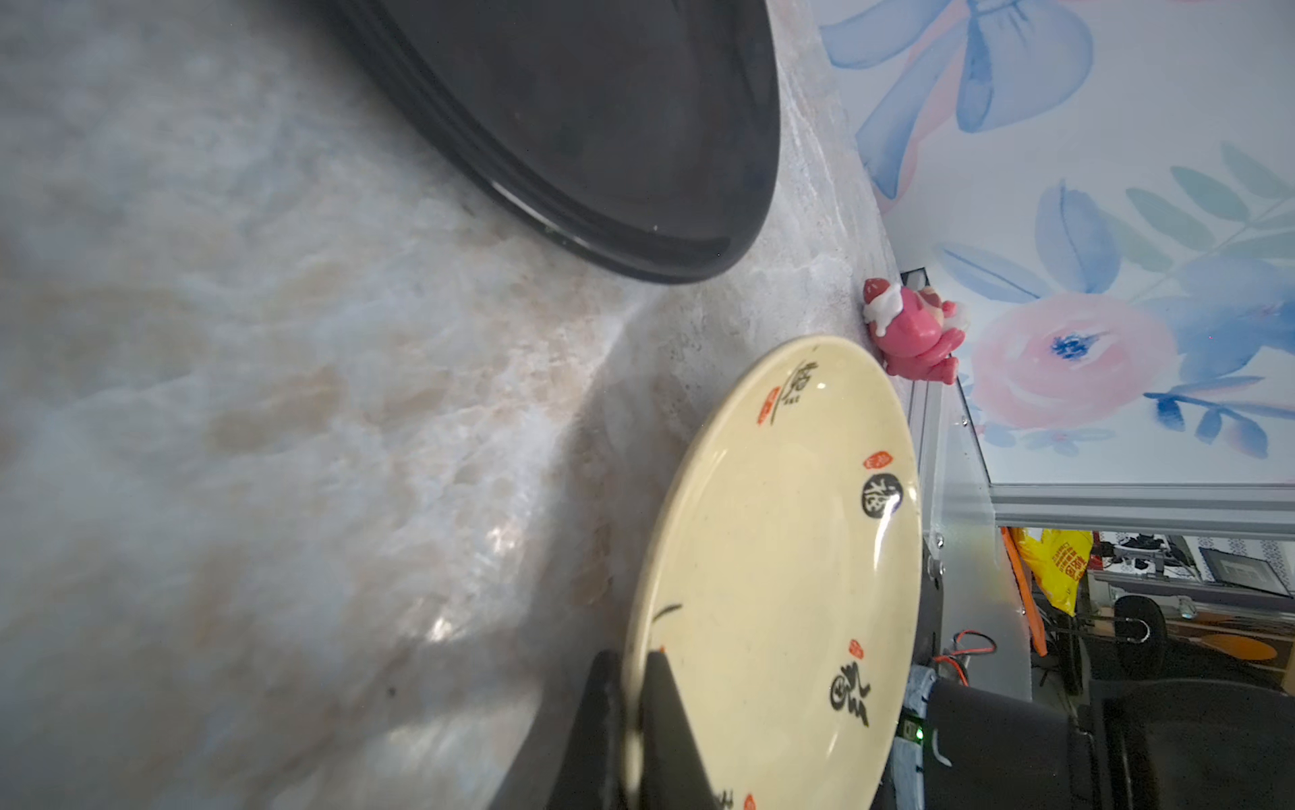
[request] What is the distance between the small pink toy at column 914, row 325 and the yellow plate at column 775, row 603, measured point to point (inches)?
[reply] 6.4
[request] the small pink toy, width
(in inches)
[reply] 2.0
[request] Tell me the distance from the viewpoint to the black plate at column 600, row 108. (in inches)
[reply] 4.1
